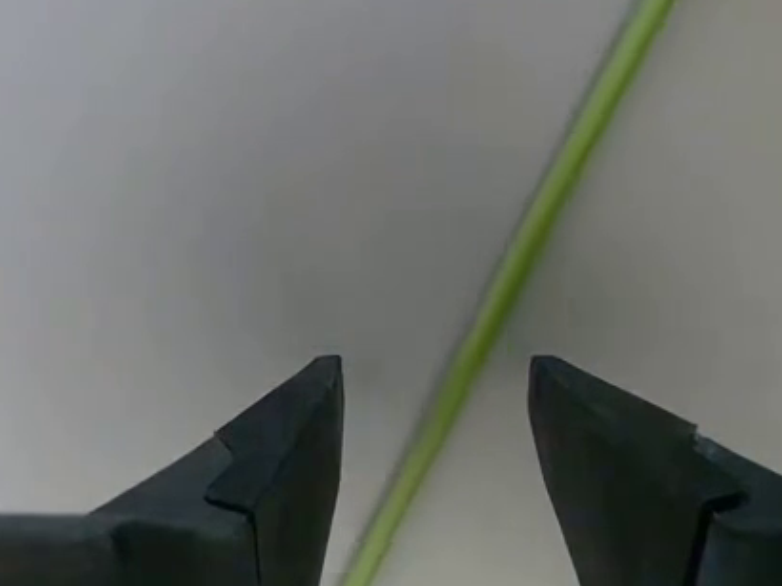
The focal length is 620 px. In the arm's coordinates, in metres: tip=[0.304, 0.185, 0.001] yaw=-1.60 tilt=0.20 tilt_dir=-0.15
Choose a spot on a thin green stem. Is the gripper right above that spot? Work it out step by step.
Thin green stem: at (540, 218)
Where the gripper would land: (447, 388)
Gap right in the picture ≈ 0.014 m
Gap up in the picture ≈ 0.030 m
Picture right, in the arm's axes = (cos(yaw), sin(yaw)) = (cos(-1.60), sin(-1.60)) = (-0.029, -1.000)
Picture up, in the arm's axes = (-sin(yaw), cos(yaw)) = (1.000, -0.029)
Move = gap right × picture right + gap up × picture up = 0.014 × (-0.029, -1.000) + 0.030 × (1.000, -0.029) = (0.030, -0.015) m
Target = tip + move = (0.304, 0.185) + (0.030, -0.015) = (0.334, 0.170) m
Length of the move = √(0.030² + (-0.015)²) = 0.034 m
Lined up (within 0.02 m)? 0.034 ≥ 0.02, so no
